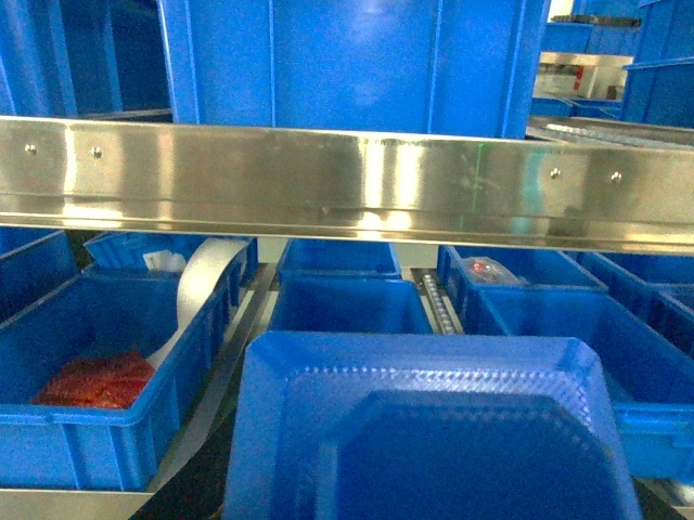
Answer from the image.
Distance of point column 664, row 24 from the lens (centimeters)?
107.0 centimeters
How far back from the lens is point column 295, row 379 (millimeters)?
77 millimeters
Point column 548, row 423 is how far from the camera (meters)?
0.068 meters
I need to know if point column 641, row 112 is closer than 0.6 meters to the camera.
no
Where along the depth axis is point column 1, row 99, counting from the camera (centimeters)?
40.0 centimeters
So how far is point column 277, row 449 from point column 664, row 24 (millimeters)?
1408 millimeters
